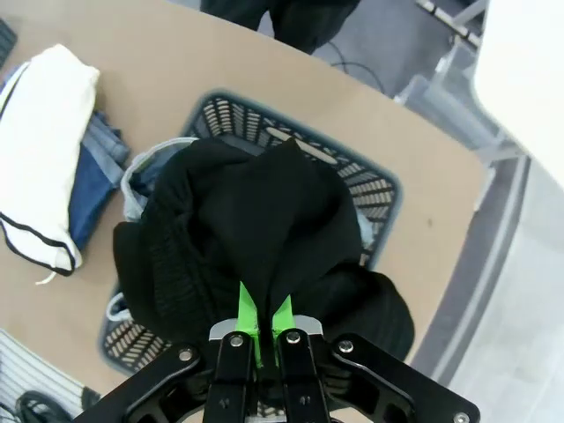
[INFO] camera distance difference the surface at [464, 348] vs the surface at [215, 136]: 38.7 in
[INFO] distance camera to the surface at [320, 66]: 16.6 in
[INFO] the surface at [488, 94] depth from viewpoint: 18.6 in
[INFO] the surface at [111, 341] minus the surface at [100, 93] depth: -3.6 in
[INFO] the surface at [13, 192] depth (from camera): 13.0 in
